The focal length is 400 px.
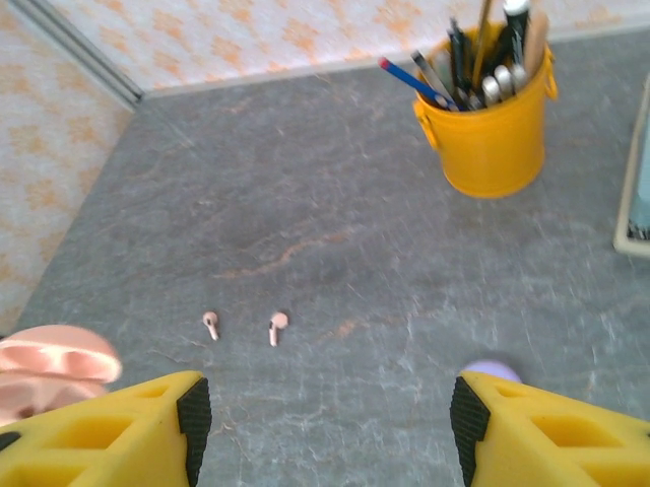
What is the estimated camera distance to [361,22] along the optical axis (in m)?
0.512

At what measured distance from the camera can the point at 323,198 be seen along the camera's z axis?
0.455m

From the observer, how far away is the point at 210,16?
0.576 m

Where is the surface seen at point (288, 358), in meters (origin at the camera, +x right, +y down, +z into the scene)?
(-0.039, 0.115, 0.384)

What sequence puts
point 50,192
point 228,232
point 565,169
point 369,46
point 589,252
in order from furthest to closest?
point 50,192 → point 369,46 → point 228,232 → point 565,169 → point 589,252

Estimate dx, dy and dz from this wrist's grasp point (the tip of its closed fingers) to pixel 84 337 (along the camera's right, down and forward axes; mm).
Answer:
(-106, 7, 77)

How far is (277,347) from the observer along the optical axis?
395 mm

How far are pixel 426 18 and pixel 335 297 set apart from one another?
0.356 m

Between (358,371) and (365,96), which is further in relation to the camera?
(365,96)

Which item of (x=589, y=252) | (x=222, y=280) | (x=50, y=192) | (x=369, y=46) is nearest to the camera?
(x=589, y=252)

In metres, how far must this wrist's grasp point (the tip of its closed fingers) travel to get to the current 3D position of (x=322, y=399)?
0.281

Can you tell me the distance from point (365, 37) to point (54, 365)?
1.691 ft

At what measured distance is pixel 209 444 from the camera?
0.379 metres

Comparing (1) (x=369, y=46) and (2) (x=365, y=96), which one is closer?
(2) (x=365, y=96)

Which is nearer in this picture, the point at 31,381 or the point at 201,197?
the point at 31,381

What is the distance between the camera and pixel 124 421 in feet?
0.225

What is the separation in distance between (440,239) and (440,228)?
1.2 centimetres

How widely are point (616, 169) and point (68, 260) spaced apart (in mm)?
718

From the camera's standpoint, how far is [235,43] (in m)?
0.608

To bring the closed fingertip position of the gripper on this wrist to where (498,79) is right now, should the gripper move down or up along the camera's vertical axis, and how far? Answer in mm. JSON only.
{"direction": "up", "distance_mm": 145}

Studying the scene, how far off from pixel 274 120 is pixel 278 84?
7.2 cm

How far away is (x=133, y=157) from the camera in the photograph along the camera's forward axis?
67.2cm

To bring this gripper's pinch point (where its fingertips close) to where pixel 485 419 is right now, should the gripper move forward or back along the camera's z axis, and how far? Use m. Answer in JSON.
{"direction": "back", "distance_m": 0.019}

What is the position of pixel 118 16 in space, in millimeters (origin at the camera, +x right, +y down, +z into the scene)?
(-339, -360, 633)

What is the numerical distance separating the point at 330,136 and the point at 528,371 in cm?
33.7

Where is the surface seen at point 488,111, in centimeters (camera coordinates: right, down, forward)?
(11.1, -9.0, 27.6)

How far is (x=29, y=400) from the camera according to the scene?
155 mm
